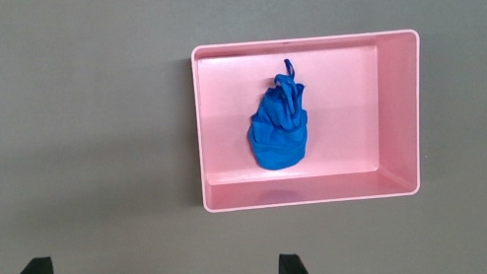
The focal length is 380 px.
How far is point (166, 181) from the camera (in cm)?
65.1
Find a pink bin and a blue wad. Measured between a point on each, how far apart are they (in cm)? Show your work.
Pink bin: at (361, 78), depth ≈ 63.2 cm
Blue wad: at (278, 132), depth ≈ 61.4 cm
Difference in the image plane ≈ 16.8 cm
Depth difference = 63.2 − 61.4 = 1.8 cm
Total distance = √(difference in the image plane² + depth difference²) = √(16.8² + 1.8²) = 16.9 cm
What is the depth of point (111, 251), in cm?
66.7
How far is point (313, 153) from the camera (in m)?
0.65
